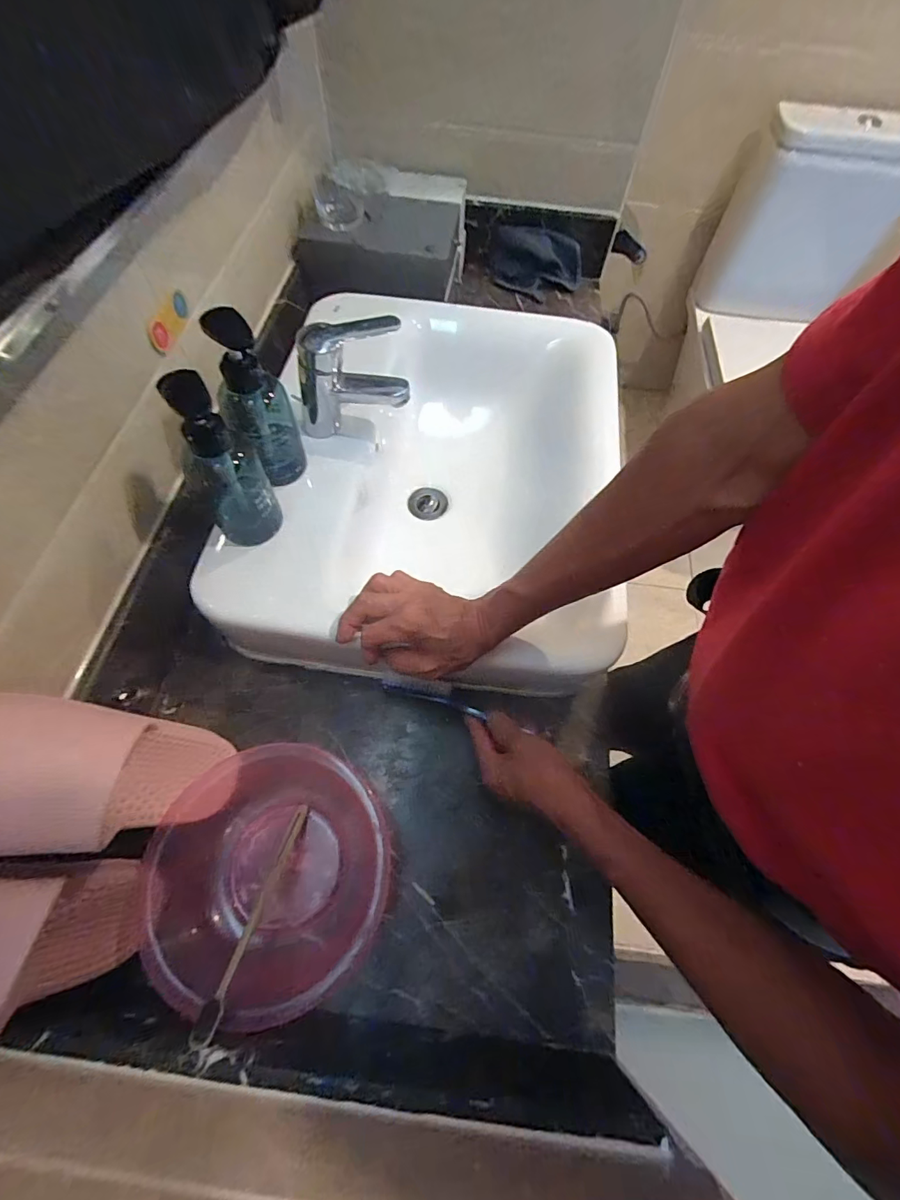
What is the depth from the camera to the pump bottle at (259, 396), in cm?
45.2
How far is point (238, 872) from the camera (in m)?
0.379
